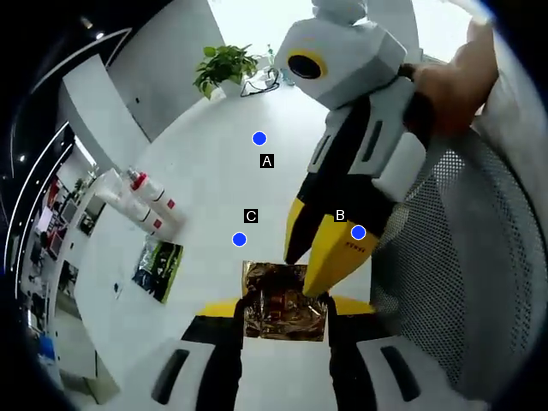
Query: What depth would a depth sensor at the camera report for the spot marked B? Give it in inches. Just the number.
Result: 2.8
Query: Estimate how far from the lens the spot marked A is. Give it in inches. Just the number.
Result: 17.4
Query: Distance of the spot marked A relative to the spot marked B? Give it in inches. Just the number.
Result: 17.2
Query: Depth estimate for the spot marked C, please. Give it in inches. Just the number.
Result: 11.0
